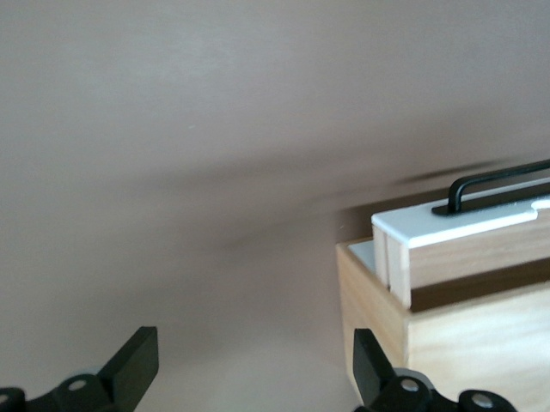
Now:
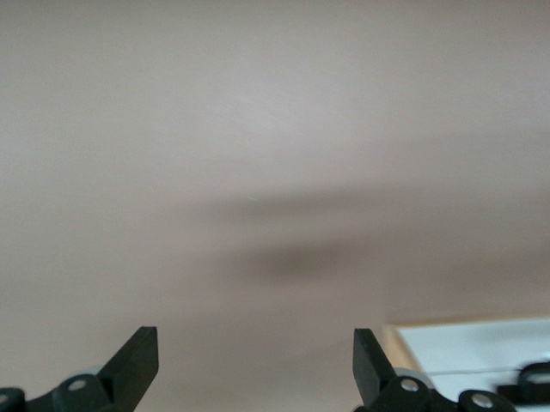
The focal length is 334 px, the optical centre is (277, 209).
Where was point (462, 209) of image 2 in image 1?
[401, 123]
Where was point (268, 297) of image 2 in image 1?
[222, 230]
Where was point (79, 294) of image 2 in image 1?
[9, 253]
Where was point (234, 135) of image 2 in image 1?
[165, 56]
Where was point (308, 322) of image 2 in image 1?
[265, 250]
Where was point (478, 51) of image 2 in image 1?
out of view
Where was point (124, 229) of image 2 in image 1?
[52, 173]
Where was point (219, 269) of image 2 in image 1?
[167, 207]
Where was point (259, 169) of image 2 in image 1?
[198, 94]
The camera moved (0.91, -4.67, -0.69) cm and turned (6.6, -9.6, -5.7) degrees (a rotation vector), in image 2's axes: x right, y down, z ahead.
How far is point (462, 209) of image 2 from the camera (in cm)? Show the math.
Same point in image 1: (401, 123)
Lens distortion: small
Corrected for the turn = (401, 123) rotated by (-6.6, 9.6, 5.7) degrees = (473, 174)
Shift in y = 174 - 209 = -35 px
Pixels from centre = 174 - 209 = -35 px
Depth = (focal length * move down - pixels from centre * move ahead) / shift = (334 * (-4.67) - (-35) * (-0.69)) / (-35) = (-1559.78 - 24.15) / (-35) = -1583.93 / (-35) = 45.3 cm
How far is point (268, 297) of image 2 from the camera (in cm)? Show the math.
Same point in image 1: (222, 230)
Lens distortion: small
Corrected for the turn = (222, 230) rotated by (-6.6, 9.6, 5.7) degrees = (274, 266)
Shift in y = 266 - 297 = -31 px
Pixels from centre = 266 - 209 = 57 px
Depth = (focal length * move down - pixels from centre * move ahead) / shift = (334 * (-4.67) - 57 * (-0.69)) / (-31) = (-1559.78 - (-39.33)) / (-31) = -1520.45 / (-31) = 49.0 cm
